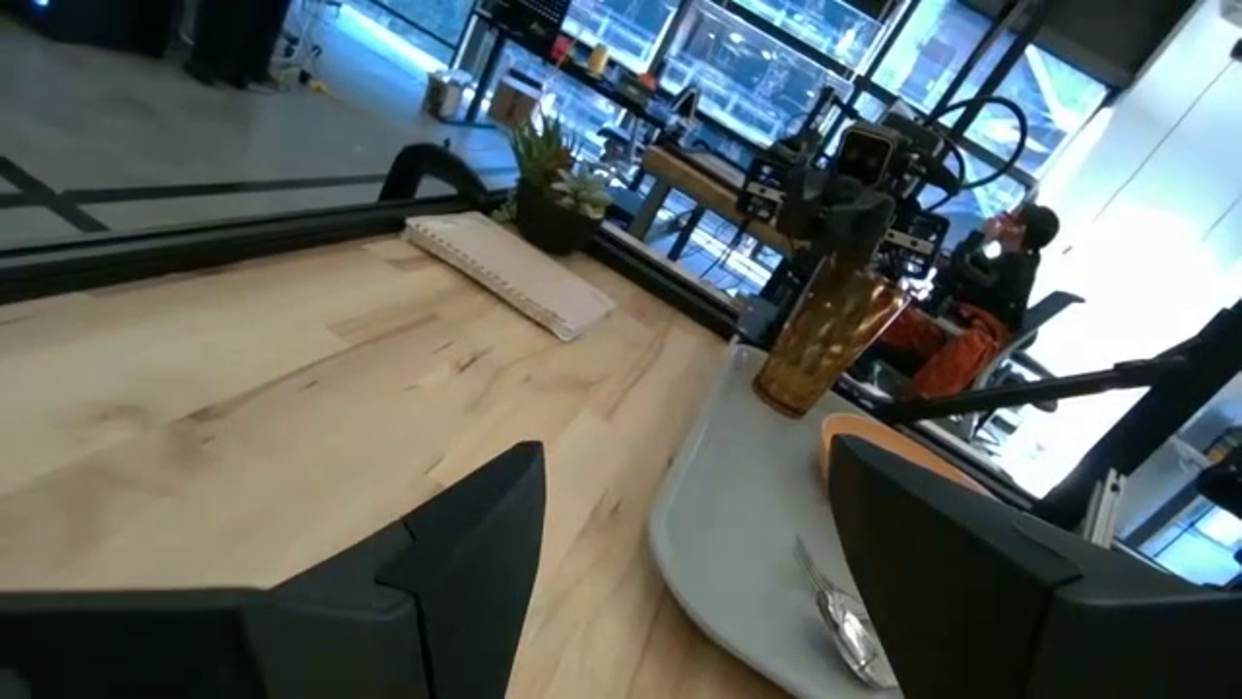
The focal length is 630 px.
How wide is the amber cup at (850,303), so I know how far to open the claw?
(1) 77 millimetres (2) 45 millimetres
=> (1) 77 millimetres
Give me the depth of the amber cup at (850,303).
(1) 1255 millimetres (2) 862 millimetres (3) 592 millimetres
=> (3) 592 millimetres
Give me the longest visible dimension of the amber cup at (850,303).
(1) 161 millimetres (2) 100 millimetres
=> (1) 161 millimetres
